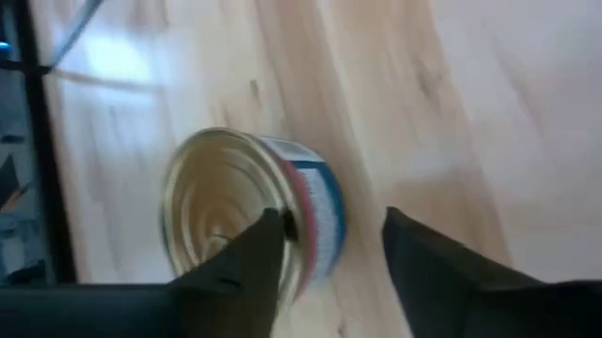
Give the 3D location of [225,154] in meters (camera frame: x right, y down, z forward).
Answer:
(-0.030, -0.007, 0.116)

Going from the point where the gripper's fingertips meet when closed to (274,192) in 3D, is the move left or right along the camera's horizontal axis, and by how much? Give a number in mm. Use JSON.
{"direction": "left", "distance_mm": 20}

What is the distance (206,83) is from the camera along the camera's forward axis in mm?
189

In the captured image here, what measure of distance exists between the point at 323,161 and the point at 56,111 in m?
0.351

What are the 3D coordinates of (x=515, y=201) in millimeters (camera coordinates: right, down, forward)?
(71, 10, 101)

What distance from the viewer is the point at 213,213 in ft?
0.405

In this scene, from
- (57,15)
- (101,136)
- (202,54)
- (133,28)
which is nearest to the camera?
(202,54)

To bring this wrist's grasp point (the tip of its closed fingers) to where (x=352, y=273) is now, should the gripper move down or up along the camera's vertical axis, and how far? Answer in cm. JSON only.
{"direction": "down", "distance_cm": 2.7}

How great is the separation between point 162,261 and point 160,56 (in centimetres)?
15.0

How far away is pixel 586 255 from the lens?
0.092m

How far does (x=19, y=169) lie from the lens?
1.109 feet

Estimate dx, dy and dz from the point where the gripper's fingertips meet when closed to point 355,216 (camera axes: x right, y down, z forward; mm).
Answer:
(13, 1, 26)

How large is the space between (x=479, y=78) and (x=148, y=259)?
250 millimetres

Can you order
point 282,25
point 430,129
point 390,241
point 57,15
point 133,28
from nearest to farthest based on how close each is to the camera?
point 390,241, point 430,129, point 282,25, point 133,28, point 57,15

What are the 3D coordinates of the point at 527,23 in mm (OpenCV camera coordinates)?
(72, -48, 97)

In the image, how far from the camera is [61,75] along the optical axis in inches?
12.73

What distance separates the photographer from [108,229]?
27.8 cm

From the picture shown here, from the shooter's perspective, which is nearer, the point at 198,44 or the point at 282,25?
the point at 282,25

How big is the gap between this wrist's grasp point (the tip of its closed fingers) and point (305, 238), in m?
0.011

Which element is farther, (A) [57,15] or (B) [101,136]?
(A) [57,15]

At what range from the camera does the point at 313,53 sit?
144 mm

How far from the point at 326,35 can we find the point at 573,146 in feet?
0.334

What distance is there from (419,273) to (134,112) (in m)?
0.242

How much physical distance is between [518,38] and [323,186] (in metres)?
0.085

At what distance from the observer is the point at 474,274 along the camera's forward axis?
6.1 centimetres

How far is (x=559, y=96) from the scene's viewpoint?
3.69 inches

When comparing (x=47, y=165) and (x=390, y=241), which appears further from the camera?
(x=47, y=165)
